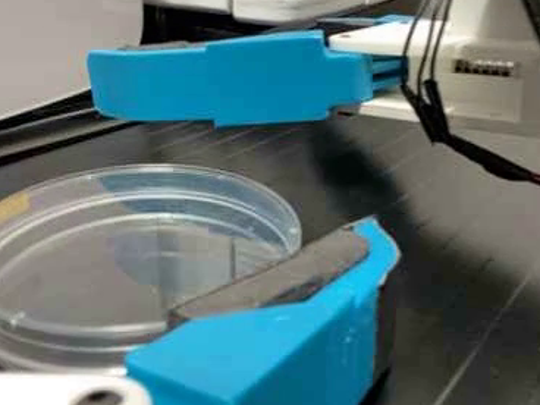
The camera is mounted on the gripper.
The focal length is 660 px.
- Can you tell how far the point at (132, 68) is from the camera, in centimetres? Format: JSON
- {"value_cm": 26.1}
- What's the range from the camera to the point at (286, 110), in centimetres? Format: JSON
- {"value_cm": 24.8}
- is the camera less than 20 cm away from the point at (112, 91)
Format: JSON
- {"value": false}
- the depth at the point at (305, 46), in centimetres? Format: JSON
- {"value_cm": 23.4}
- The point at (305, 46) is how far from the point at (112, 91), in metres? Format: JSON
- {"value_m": 0.085}
